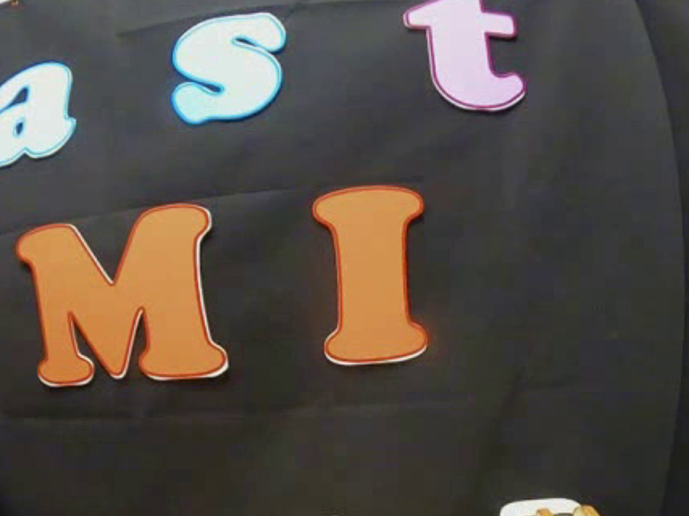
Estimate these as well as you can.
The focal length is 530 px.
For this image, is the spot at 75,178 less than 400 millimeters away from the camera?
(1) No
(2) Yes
1
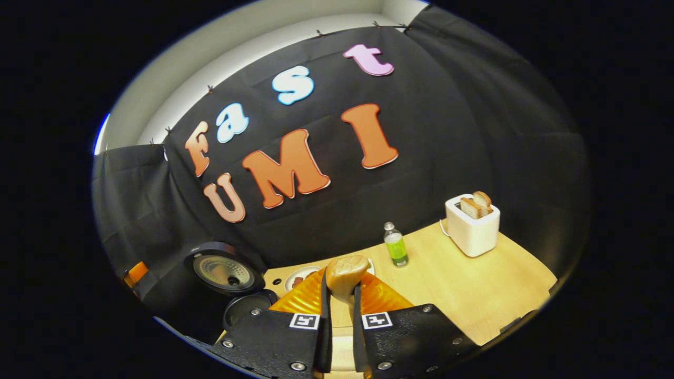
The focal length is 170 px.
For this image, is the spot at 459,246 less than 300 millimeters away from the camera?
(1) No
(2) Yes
1
